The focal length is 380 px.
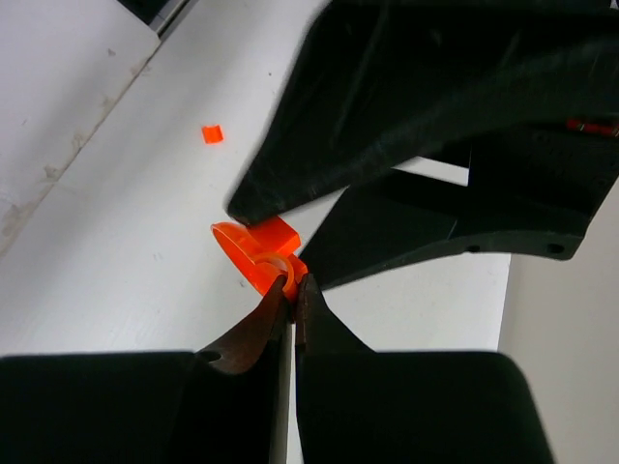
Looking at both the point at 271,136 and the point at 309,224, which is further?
the point at 309,224

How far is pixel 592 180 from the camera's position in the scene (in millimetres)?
136

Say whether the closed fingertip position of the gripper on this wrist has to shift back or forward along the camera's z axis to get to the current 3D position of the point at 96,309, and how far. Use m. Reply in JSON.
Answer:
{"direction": "forward", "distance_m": 0.152}

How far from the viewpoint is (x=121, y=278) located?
316 mm

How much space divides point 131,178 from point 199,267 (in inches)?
3.91

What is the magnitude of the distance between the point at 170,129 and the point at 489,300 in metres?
0.60

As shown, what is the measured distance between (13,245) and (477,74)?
1.038ft

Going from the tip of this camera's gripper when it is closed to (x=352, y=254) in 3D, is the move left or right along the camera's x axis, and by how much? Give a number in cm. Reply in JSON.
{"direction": "right", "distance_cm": 2.3}

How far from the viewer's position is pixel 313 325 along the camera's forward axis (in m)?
0.09

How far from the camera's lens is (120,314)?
0.31 meters

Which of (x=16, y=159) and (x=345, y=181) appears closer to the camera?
(x=345, y=181)

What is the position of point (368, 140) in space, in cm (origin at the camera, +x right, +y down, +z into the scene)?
(1.6, -2.7, 10.8)

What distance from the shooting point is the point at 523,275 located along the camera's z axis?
75.2 cm

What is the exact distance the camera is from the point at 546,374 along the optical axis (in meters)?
0.64

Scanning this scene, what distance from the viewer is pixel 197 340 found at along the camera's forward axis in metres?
0.35

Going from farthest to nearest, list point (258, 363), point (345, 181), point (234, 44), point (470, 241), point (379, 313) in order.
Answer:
1. point (379, 313)
2. point (234, 44)
3. point (470, 241)
4. point (345, 181)
5. point (258, 363)

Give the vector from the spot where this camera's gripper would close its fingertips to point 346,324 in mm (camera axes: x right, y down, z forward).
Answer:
(48, 90, 316)

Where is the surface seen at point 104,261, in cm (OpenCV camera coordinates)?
(-16.9, 2.2, 31.0)

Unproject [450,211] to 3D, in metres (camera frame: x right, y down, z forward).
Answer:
(0.059, -0.010, 0.162)

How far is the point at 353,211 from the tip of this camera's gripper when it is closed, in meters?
0.05

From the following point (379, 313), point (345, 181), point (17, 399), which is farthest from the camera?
point (379, 313)

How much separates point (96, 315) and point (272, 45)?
34.4cm

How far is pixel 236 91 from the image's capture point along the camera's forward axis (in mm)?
407

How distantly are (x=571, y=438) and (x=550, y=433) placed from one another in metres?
0.03

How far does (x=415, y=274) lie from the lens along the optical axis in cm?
56.0

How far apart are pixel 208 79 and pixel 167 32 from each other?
5.5 cm

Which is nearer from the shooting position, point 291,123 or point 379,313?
point 291,123
